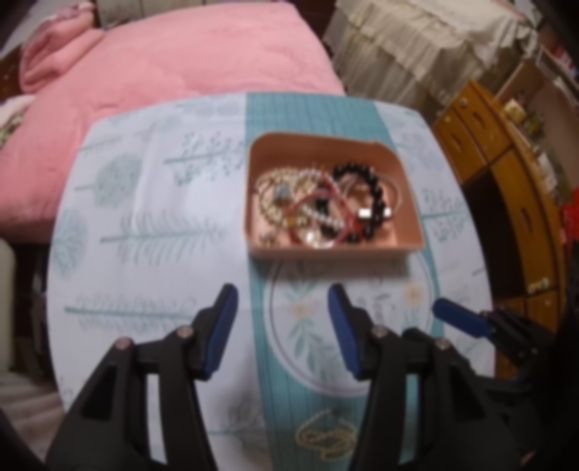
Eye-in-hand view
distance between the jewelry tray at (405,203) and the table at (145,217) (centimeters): 30
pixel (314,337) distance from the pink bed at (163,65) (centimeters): 88
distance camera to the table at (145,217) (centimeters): 22
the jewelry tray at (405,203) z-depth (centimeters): 22
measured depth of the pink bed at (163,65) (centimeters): 54
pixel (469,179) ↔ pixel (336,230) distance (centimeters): 86
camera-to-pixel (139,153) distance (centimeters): 25
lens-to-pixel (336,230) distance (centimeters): 22
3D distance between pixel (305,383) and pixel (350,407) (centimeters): 6
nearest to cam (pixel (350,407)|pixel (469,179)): pixel (350,407)
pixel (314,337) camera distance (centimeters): 20
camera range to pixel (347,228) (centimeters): 22
